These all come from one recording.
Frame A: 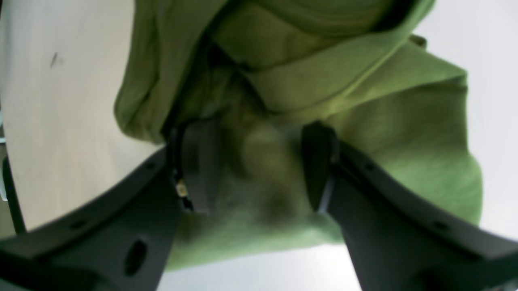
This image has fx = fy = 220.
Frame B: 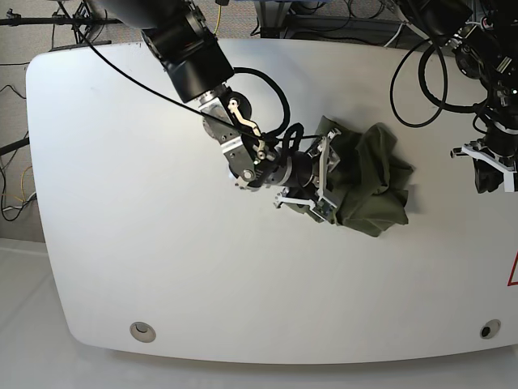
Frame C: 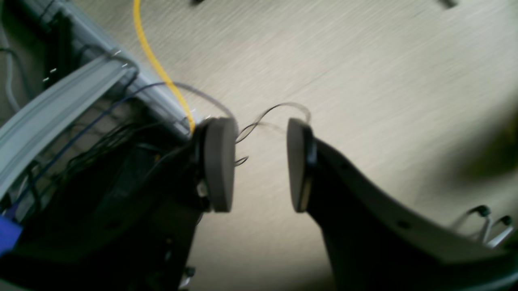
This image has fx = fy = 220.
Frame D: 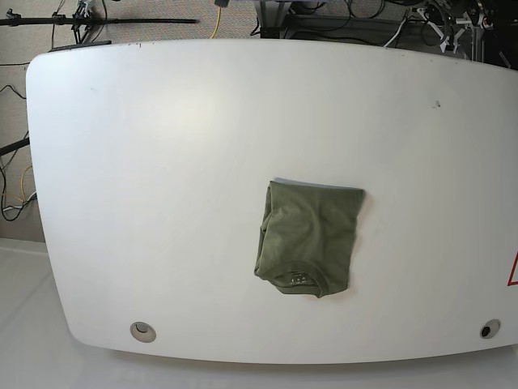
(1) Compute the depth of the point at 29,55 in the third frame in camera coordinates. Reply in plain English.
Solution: The picture puts the point at 29,55 in the third frame at a depth of 54.6cm.
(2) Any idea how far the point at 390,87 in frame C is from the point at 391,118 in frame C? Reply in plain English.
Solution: The point at 391,118 in frame C lies at a distance from the point at 390,87 in frame C of about 12.9cm.
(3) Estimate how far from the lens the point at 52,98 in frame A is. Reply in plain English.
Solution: The distance between the camera and the point at 52,98 in frame A comes out to 21.0cm.
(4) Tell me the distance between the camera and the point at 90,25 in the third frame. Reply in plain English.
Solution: The point at 90,25 in the third frame lies at roughly 52.5cm from the camera.
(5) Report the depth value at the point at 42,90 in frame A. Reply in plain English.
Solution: In camera coordinates, the point at 42,90 in frame A has a depth of 21.2cm.
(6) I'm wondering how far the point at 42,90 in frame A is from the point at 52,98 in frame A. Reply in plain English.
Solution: As the crow flies, the point at 52,98 in frame A to the point at 42,90 in frame A is 1.5cm.
